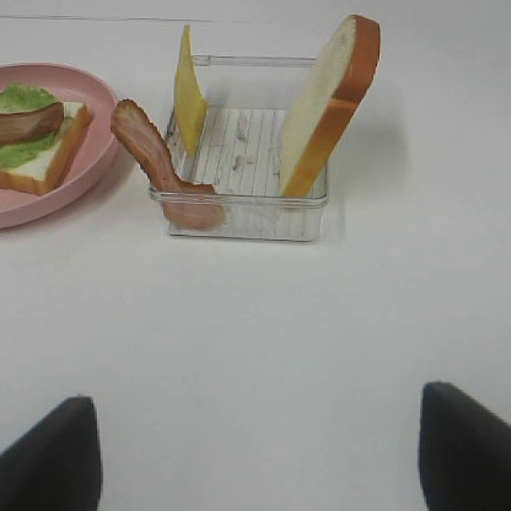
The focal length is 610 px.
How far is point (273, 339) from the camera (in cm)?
42.2
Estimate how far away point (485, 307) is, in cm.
43.3
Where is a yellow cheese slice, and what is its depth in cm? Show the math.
Pixel: (189, 101)
Endpoints: (191, 49), (191, 154)
Size in the image = 154 - 49 = 105 px
True size ≈ 9.0 cm
Distance from the camera = focal length · true size / size in the image = 610 · 9.0 / 105 = 52.3 cm
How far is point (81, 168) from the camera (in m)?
0.53
